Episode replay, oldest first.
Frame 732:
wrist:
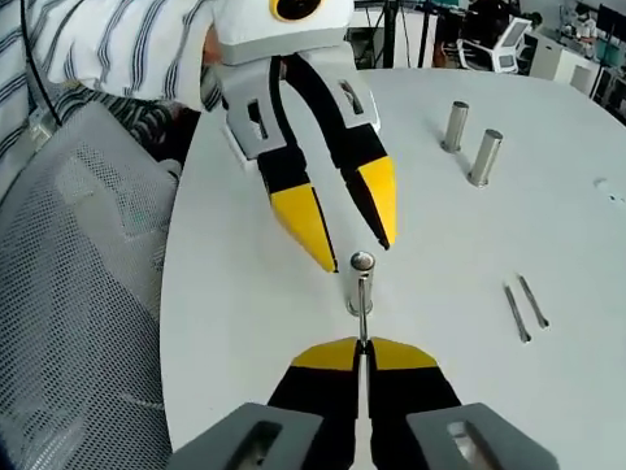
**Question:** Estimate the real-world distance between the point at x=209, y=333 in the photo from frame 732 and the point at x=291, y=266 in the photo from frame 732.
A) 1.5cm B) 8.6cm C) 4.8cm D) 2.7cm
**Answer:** B) 8.6cm

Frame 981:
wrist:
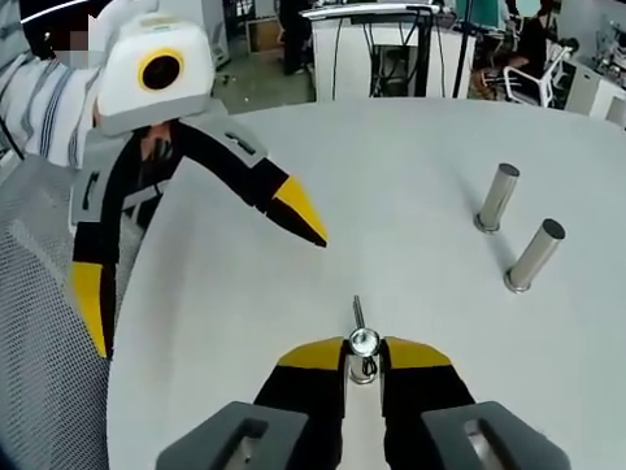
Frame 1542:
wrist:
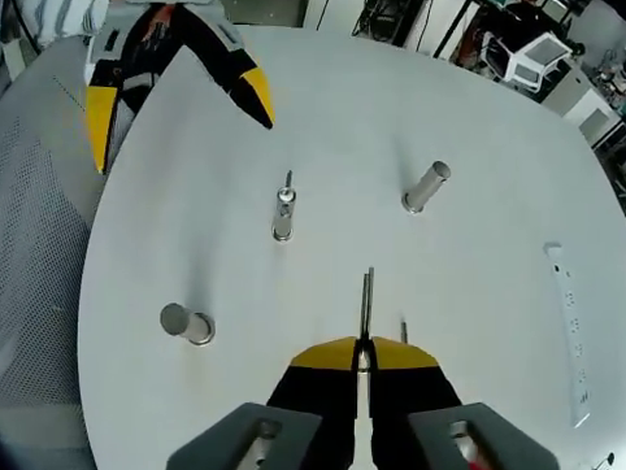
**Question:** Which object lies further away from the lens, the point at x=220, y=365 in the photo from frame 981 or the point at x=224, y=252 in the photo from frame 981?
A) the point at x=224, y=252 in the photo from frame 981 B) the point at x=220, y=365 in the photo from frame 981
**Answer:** A) the point at x=224, y=252 in the photo from frame 981

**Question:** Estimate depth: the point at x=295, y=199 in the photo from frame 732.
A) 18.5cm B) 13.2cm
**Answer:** B) 13.2cm

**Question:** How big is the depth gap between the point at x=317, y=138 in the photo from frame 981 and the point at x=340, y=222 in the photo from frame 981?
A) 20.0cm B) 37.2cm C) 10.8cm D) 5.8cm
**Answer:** C) 10.8cm

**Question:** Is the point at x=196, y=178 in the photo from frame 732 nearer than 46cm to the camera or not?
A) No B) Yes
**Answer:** B) Yes

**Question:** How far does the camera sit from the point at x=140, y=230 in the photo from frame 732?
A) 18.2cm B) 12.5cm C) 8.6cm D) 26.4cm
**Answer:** D) 26.4cm

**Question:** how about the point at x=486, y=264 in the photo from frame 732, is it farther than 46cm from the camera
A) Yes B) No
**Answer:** B) No

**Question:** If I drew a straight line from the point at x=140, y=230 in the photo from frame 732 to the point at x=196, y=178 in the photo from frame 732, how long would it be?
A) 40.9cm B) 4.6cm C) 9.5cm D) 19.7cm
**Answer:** C) 9.5cm

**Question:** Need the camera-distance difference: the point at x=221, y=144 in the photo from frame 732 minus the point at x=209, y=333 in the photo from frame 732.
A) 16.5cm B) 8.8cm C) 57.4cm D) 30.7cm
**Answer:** A) 16.5cm

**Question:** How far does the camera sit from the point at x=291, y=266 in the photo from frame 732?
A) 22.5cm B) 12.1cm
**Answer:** A) 22.5cm

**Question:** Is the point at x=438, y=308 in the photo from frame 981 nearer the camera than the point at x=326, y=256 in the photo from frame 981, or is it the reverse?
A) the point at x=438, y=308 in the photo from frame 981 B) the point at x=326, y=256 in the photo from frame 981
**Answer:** A) the point at x=438, y=308 in the photo from frame 981

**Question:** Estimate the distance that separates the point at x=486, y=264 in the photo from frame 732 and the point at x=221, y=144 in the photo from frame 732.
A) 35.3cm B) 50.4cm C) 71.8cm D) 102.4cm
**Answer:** A) 35.3cm

